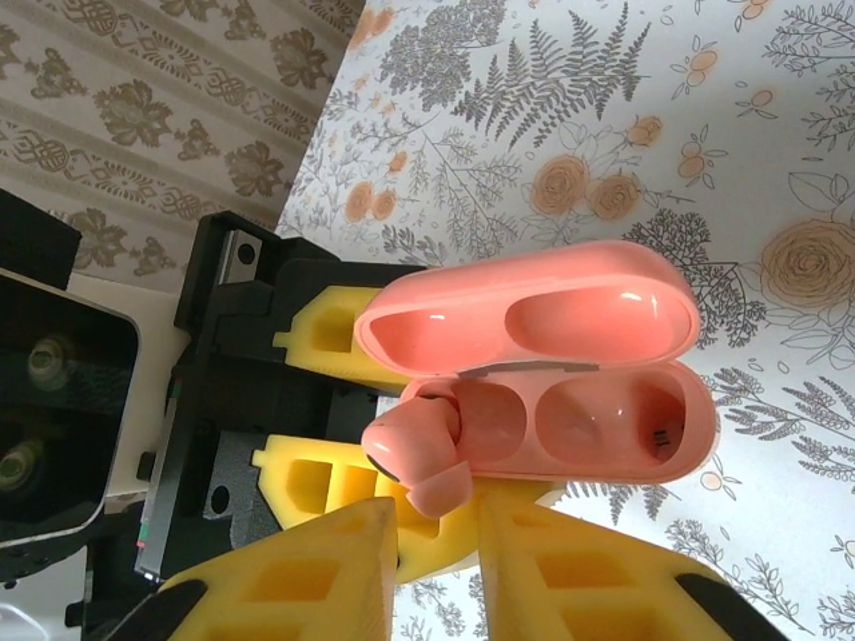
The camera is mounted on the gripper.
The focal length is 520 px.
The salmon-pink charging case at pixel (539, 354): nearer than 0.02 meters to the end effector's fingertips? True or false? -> False
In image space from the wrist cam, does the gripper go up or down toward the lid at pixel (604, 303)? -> up
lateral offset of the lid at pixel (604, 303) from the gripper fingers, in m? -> right by 0.026
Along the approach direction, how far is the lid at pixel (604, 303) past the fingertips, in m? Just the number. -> 0.005
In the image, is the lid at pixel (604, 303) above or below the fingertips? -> Above
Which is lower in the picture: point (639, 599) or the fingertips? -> Point (639, 599)
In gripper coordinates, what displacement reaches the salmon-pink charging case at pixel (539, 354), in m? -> right by 0.017; up by 0.029; forward by 0.009
